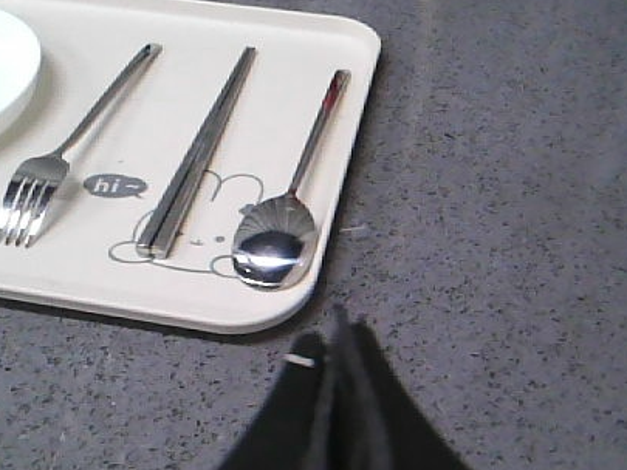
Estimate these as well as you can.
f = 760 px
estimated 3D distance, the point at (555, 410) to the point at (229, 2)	364 mm
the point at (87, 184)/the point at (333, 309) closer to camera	the point at (333, 309)
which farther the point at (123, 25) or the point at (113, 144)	the point at (123, 25)
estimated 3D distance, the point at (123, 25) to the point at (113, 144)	130 mm
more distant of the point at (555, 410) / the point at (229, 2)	the point at (229, 2)
